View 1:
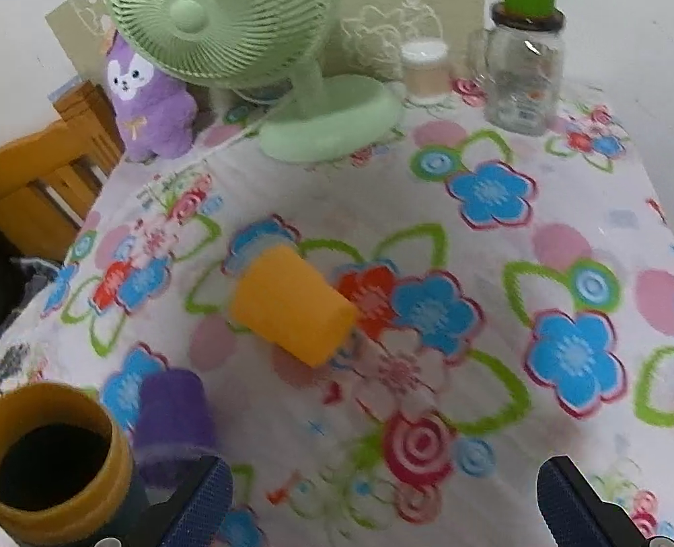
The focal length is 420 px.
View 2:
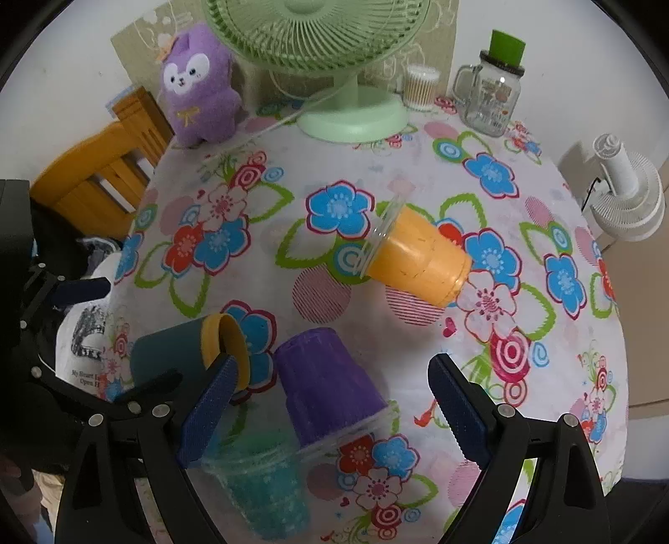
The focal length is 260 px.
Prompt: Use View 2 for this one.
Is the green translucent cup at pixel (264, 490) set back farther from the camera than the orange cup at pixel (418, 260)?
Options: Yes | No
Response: No

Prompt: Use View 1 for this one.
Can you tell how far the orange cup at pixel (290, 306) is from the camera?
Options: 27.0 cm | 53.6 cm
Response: 27.0 cm

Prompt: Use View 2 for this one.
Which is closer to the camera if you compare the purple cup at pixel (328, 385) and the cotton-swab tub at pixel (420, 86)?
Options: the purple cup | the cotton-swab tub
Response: the purple cup

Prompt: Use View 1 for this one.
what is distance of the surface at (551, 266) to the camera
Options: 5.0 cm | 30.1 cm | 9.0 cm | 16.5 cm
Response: 30.1 cm

